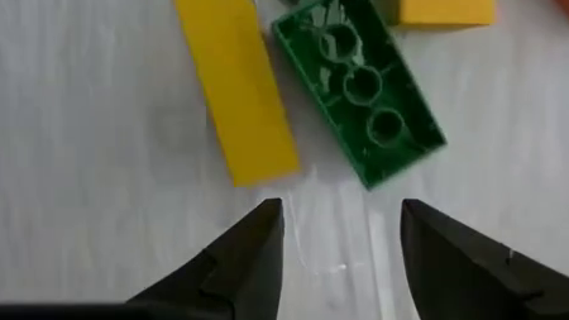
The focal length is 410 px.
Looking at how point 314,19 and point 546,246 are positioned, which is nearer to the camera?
point 314,19

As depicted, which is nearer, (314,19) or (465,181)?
(314,19)

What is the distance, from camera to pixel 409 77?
0.131 meters

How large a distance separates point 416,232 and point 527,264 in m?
0.026

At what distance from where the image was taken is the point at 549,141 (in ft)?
0.532

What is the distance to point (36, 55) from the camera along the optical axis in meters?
0.147

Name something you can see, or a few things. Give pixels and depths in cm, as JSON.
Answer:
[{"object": "yellow long block", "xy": [230, 67], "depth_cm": 13.7}, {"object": "green long block", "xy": [359, 79], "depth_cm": 13.5}]

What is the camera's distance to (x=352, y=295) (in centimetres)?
17.1

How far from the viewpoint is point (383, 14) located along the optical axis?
0.447ft

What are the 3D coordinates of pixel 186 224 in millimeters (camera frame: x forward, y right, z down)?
(162, -38, 25)

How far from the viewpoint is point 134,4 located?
0.145 metres

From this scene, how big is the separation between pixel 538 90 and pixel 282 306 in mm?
134

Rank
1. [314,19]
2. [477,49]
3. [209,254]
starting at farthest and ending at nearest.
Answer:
[477,49], [314,19], [209,254]

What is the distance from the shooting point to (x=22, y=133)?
0.152 m

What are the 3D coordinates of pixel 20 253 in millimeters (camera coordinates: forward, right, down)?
(161, -102, 36)

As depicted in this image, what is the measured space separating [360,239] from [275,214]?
8.1cm

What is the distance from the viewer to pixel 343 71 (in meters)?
0.134

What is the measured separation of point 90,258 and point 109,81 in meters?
0.069
